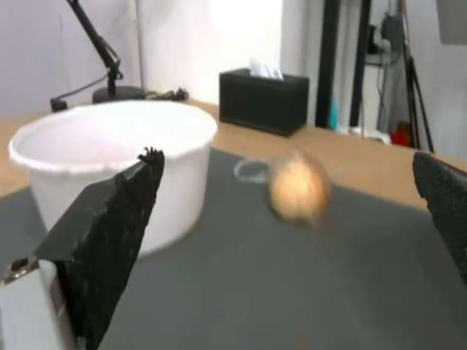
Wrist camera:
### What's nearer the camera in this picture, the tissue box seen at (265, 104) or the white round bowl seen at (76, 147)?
The white round bowl

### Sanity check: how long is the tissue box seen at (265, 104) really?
22.6 cm

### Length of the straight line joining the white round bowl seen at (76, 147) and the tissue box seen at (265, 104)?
41.1 cm

